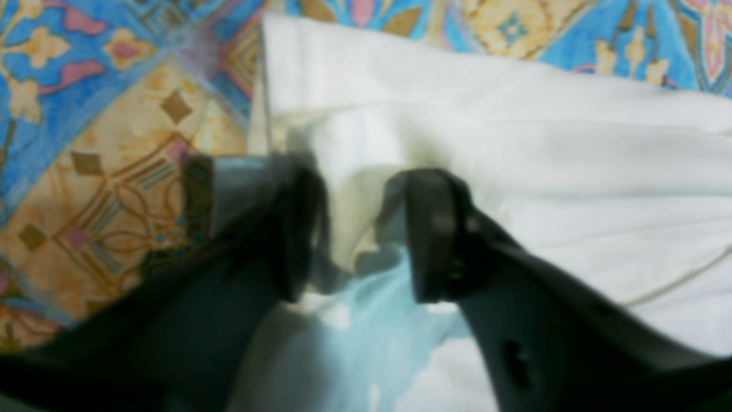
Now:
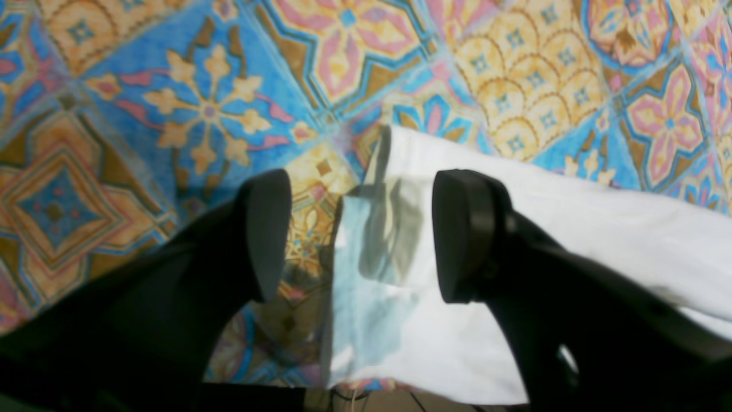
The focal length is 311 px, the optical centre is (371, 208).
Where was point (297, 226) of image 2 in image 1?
[154, 212]
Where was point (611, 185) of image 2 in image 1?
[664, 85]
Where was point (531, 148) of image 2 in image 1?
[539, 34]
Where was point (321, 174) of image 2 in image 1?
[174, 119]
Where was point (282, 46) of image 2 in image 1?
out of view
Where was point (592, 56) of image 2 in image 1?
out of view
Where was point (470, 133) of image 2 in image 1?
[432, 17]
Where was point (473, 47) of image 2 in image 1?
out of view
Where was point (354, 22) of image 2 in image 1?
out of view
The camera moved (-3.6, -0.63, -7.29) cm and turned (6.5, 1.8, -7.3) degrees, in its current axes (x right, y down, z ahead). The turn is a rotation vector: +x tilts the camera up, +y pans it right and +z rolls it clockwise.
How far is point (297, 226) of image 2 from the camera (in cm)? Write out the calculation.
In image 1: (154, 212)
Lens distortion: small
With the camera's turn undone = (154, 212) rotated by (-6.5, -1.8, 7.3) degrees = (138, 219)
Shift in x = 138 - 297 = -159 px
Pixels from centre = 138 - 371 = -233 px
Depth = (focal length * move right - pixels from centre * move ahead) / shift = (311 * (-3.6) - (-233) * (-7.29)) / (-159) = (-1119.6 - 1698.57) / (-159) = -2818.17 / (-159) = 17.7 cm
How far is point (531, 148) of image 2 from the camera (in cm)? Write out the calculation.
In image 1: (539, 34)
Lens distortion: small
With the camera's turn undone = (539, 34) rotated by (-6.5, -1.8, 7.3) degrees = (536, 100)
Shift in y = 100 - 148 = -48 px
Pixels from centre = 100 - 208 = -108 px
Depth = (focal length * move down - pixels from centre * move ahead) / shift = (311 * (-0.63) - (-108) * (-7.29)) / (-48) = (-195.93 - 787.32) / (-48) = -983.25 / (-48) = 20.5 cm
